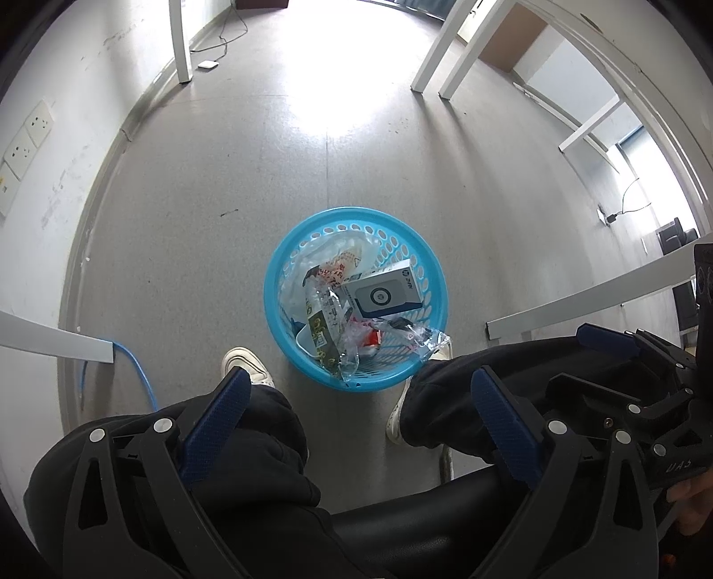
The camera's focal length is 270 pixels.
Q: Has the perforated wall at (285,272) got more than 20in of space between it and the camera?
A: No
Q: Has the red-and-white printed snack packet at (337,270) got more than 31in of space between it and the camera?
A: No
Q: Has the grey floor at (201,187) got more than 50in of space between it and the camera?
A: No
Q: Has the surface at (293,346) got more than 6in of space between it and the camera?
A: Yes
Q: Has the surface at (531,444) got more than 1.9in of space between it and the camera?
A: Yes
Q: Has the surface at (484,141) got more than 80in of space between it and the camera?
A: No
